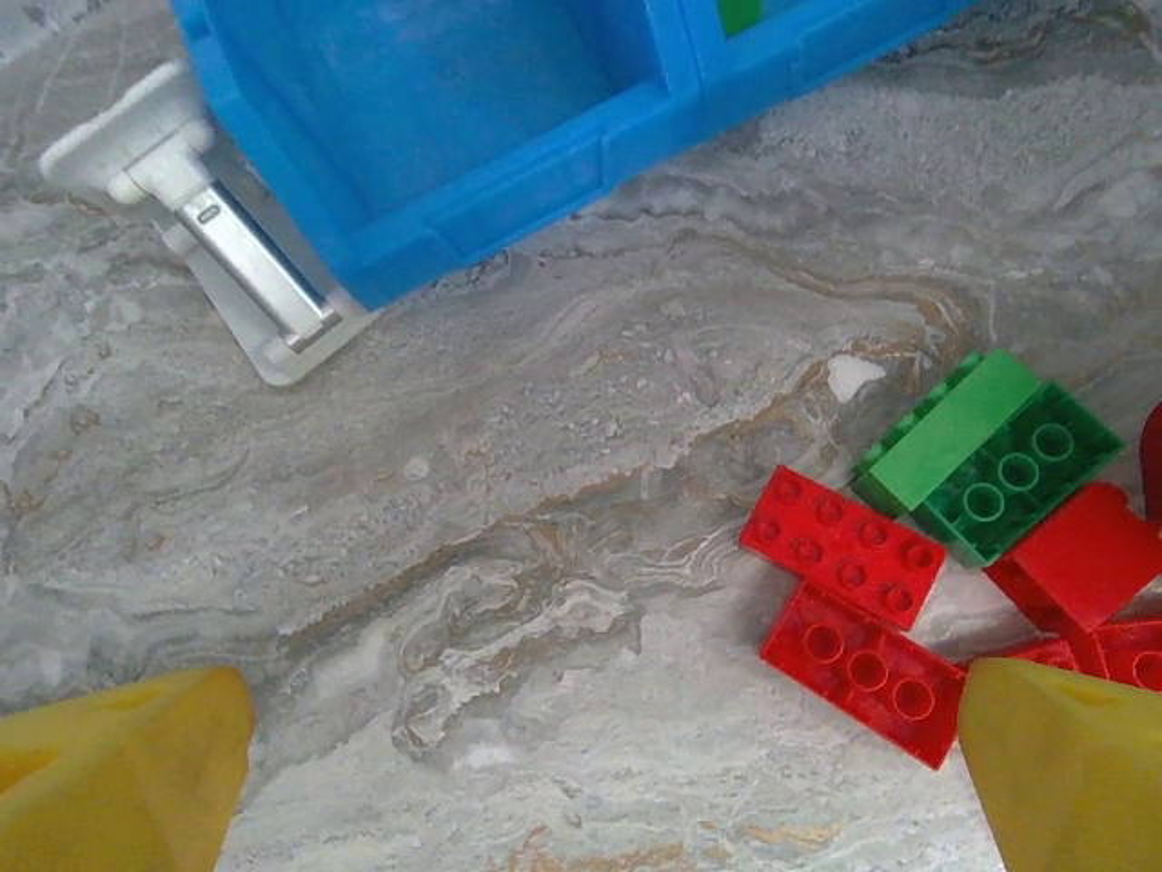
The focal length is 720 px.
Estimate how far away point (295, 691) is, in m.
0.28
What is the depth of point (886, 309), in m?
0.28
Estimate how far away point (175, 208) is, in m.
0.27
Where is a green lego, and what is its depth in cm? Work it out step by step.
Pixel: (1050, 449)
Endpoints: (949, 544), (1089, 411)
Apparent size = √((1089 − 949)² + (544 − 411)²) = 193 px
Real size ≈ 6.7 cm
Depth = focal length × real size / apparent size = 720 × 6.7 / 193 = 25.0 cm
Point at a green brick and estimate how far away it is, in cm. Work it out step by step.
Pixel: (983, 395)
Endpoints: (868, 502), (1017, 361)
Apparent size = √((1017 − 868)² + (502 − 361)²) = 205 px
Real size ≈ 6.8 cm
Depth = focal length × real size / apparent size = 720 × 6.8 / 205 = 23.9 cm
